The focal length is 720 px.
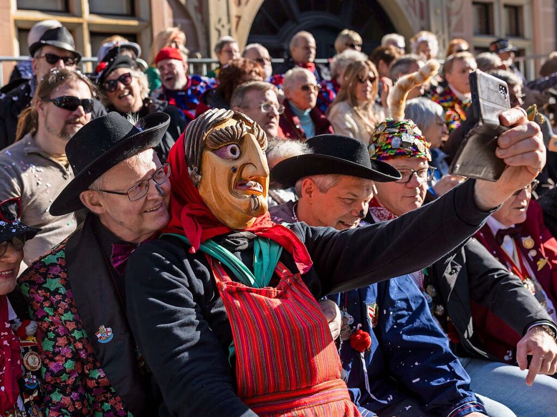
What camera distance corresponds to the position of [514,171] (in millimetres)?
1824

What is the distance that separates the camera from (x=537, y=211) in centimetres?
402

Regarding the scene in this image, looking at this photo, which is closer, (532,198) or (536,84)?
(532,198)

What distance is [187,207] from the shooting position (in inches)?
88.6

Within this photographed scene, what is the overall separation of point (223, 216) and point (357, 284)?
49cm

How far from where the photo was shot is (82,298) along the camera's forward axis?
93.7 inches

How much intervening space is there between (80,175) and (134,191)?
18cm

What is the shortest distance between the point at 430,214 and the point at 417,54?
6940 mm

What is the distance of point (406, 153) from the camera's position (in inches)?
135

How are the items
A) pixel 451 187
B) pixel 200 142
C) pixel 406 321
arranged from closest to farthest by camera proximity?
pixel 200 142 → pixel 406 321 → pixel 451 187

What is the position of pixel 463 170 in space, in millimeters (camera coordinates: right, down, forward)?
(440, -89, 1714)

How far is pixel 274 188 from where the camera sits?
3.43 metres

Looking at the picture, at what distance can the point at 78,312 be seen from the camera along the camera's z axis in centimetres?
238

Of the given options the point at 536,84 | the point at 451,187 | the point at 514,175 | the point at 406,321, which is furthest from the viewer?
the point at 536,84

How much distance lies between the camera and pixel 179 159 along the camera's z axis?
2336mm

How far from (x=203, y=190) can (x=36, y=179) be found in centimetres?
181

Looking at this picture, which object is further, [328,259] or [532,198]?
[532,198]

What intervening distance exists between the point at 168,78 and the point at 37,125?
80.9 inches

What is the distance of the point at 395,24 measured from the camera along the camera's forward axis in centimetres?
1227

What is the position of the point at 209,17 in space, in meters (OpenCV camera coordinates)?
(-0.94, -2.62, 9.83)

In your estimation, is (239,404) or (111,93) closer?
(239,404)

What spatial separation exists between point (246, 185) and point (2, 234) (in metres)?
0.88

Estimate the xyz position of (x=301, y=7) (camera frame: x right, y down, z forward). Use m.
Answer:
(0.37, -3.15, 11.27)
